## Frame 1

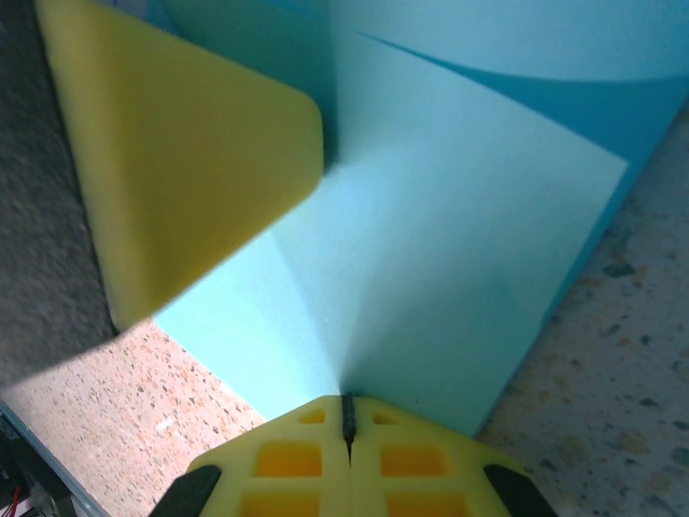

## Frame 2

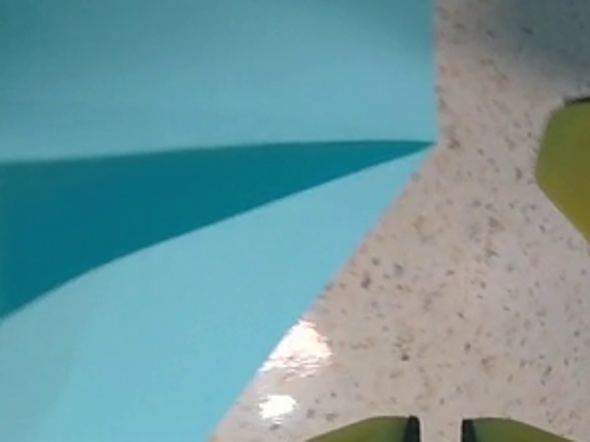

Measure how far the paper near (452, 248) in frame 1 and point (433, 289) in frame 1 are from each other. Somewhere around 8 millimetres.
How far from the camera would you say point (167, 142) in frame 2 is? 172 millimetres.
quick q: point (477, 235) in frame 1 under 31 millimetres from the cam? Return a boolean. false
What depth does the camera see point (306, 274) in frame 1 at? That's 87 millimetres.
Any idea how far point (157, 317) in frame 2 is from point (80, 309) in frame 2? Just about 17 millimetres.
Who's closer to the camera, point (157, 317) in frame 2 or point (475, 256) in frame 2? Point (157, 317) in frame 2 sits closer.
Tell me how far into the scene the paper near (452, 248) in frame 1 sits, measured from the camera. It's 66 millimetres away.
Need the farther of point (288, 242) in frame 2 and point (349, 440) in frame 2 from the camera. Point (288, 242) in frame 2, by depth.
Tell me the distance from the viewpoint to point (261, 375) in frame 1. Close to 109 millimetres.
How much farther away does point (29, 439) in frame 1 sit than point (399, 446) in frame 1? Point (29, 439) in frame 1 is farther by 261 millimetres.
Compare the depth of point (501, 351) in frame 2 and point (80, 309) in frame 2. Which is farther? Point (501, 351) in frame 2 is more distant.
